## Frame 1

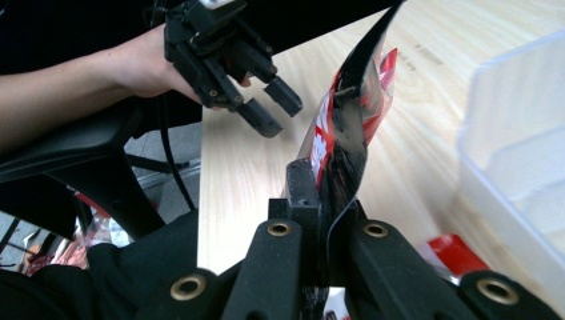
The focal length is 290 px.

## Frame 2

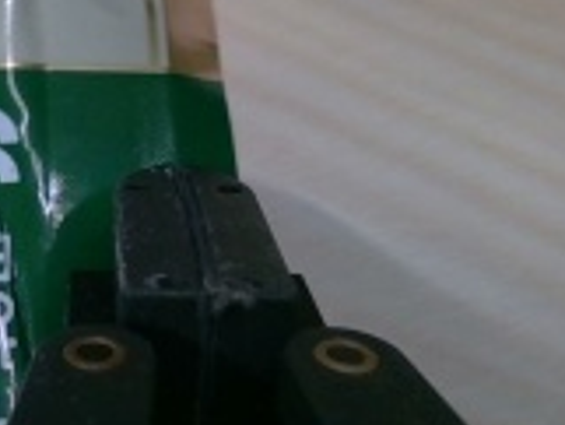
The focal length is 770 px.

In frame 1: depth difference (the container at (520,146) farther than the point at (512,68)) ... 4.8 cm
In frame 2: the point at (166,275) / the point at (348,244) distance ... 4.4 cm
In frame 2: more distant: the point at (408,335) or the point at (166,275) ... the point at (408,335)
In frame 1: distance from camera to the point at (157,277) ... 29.6 cm
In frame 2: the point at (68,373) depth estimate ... 6.7 cm
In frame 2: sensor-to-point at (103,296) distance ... 8.6 cm
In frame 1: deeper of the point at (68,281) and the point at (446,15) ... the point at (446,15)
